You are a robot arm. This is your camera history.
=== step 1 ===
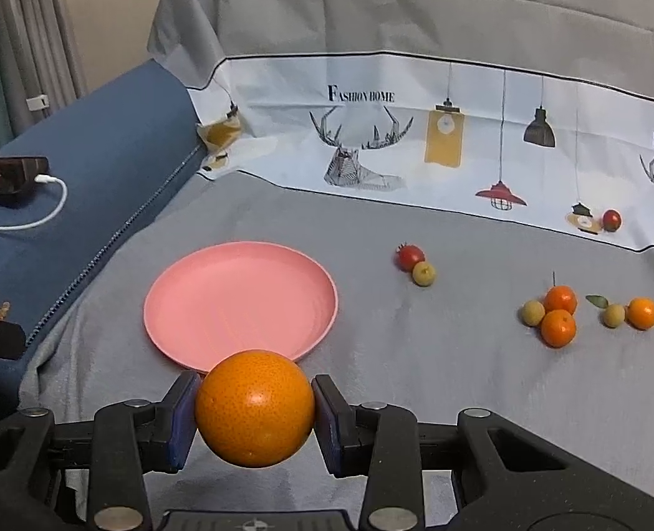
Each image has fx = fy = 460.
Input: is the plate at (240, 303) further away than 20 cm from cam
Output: yes
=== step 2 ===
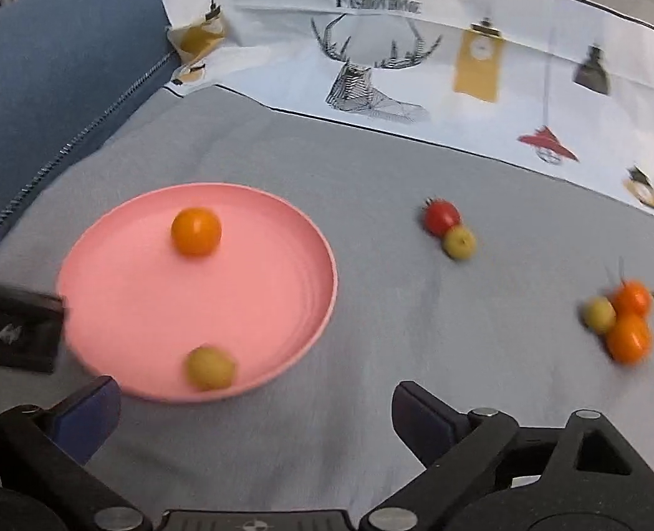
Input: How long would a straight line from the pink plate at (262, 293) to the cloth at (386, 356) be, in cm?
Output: 9.7 cm
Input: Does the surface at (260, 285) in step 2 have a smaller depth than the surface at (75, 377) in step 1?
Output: yes
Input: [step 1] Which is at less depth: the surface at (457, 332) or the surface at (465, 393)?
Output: the surface at (465, 393)
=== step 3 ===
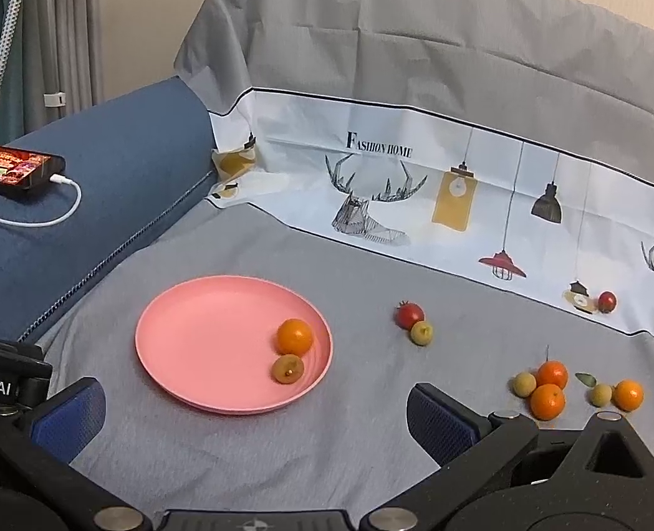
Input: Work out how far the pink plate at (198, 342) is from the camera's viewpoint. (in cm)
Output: 46.5 cm
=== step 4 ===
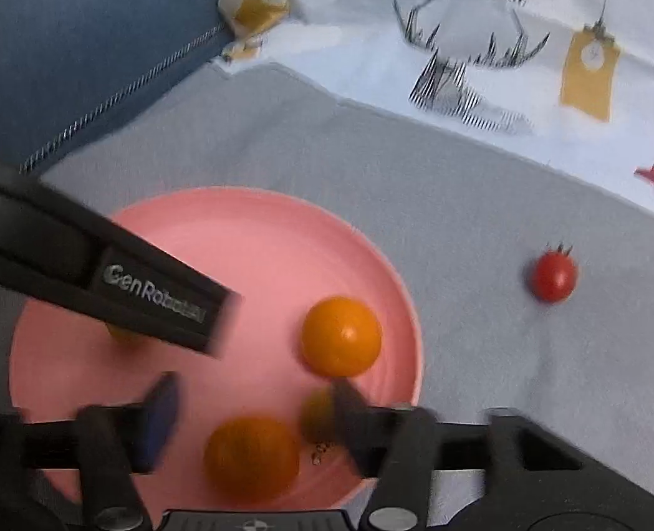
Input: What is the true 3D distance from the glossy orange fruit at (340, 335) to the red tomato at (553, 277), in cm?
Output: 15.2 cm
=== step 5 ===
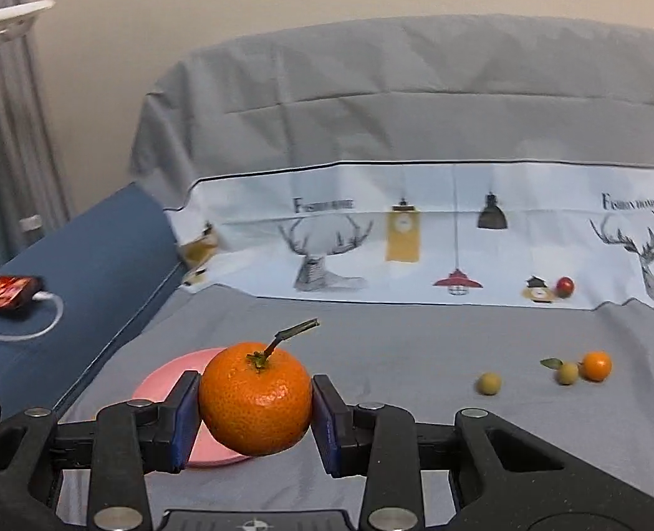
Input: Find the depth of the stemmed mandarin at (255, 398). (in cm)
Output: 11.8 cm
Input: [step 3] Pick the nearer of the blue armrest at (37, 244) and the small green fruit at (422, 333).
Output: the blue armrest
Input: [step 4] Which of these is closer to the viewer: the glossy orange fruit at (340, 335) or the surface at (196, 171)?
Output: the glossy orange fruit at (340, 335)
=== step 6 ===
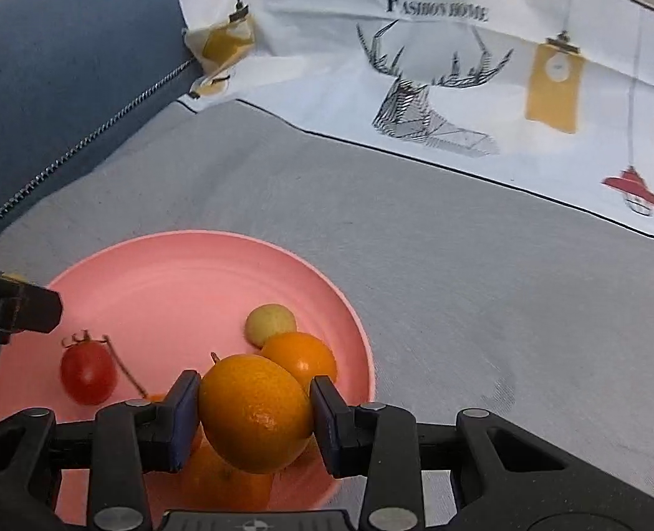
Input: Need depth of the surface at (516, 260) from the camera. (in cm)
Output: 31.9 cm
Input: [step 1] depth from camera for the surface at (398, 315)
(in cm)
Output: 49.1 cm
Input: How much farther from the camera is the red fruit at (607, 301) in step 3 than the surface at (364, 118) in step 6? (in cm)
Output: 17.7 cm
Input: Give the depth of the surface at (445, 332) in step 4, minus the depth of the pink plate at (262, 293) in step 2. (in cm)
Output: -7.6 cm
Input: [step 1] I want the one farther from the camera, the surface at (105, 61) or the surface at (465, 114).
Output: the surface at (105, 61)
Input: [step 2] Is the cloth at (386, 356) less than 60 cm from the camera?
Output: yes
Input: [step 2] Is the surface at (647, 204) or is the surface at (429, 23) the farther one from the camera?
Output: the surface at (429, 23)
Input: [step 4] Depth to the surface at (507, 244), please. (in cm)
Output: 30.3 cm
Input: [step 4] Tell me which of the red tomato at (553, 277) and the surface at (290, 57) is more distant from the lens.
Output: the surface at (290, 57)
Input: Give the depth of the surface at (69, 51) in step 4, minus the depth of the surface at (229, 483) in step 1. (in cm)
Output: -5.5 cm
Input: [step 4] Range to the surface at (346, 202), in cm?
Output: 31.7 cm
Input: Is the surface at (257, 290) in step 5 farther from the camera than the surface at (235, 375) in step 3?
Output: yes
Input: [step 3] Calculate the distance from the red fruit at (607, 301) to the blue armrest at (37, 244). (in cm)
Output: 74.6 cm
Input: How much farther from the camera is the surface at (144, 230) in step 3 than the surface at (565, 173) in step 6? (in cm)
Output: 18.9 cm
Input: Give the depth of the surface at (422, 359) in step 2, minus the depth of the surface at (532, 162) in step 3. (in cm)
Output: -42.7 cm
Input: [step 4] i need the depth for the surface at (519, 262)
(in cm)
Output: 29.3 cm
